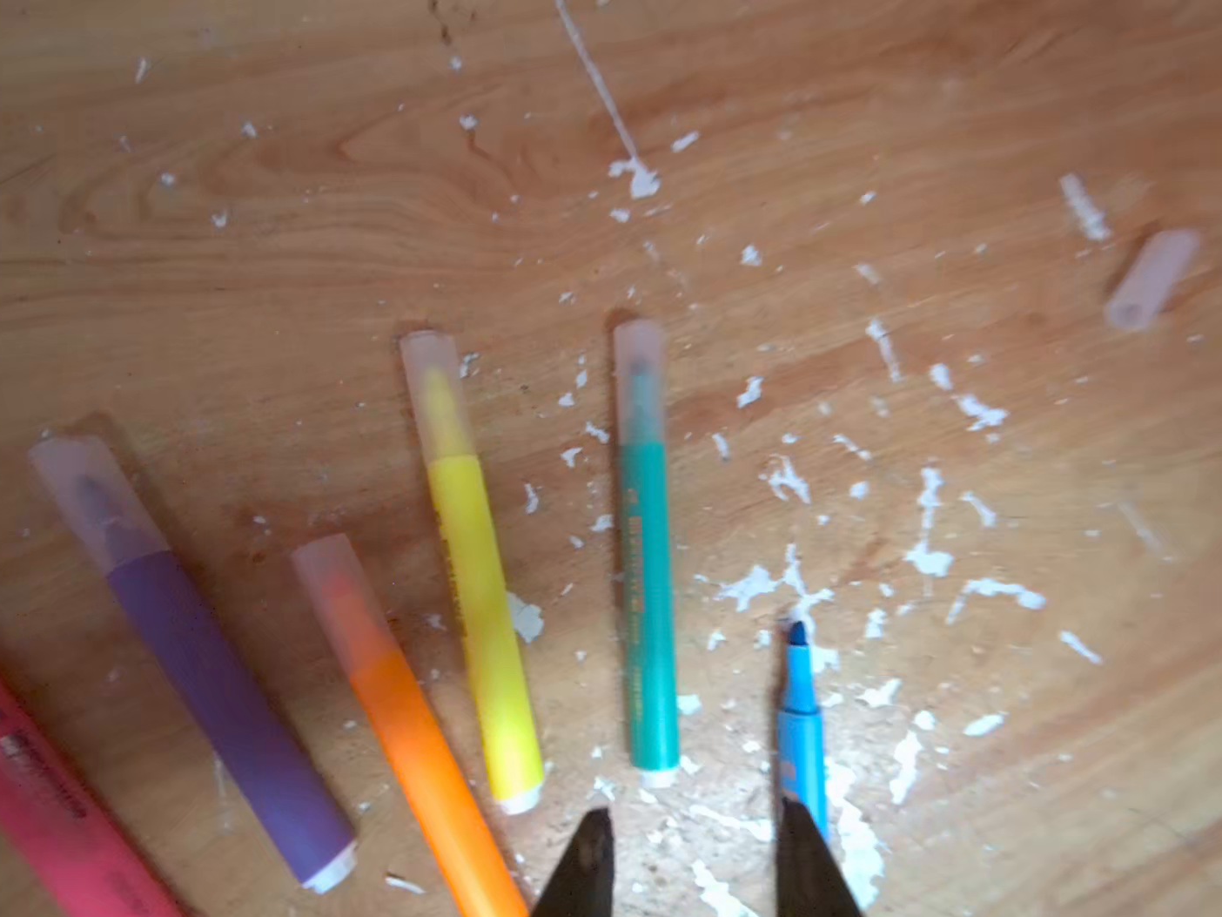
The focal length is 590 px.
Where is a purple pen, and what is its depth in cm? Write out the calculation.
Location: (284, 789)
Edge pixels: (56, 439), (342, 880)
Apparent span = √((342 - 56)² + (880 - 439)²) = 526 px
Physical span ≈ 13.3 cm
Depth = focal length × physical span / apparent span = 590 × 13.3 / 526 = 14.9 cm
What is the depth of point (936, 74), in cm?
22.0
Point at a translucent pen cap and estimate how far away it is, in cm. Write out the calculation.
Location: (104, 513)
Edge pixels: (58, 438), (133, 558)
Apparent span = √((133 - 58)² + (558 - 438)²) = 142 px
Physical span ≈ 3.6 cm
Depth = focal length × physical span / apparent span = 590 × 3.6 / 142 = 15.0 cm
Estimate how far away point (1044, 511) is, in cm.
21.7
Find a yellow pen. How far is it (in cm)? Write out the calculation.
Location: (429, 350)
Edge pixels: (425, 331), (524, 810)
Apparent span = √((524 - 425)² + (810 - 331)²) = 489 px
Physical span ≈ 13.3 cm
Depth = focal length × physical span / apparent span = 590 × 13.3 / 489 = 16.0 cm
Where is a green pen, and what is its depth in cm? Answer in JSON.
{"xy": [638, 339], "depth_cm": 18.9}
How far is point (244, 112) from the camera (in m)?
0.176
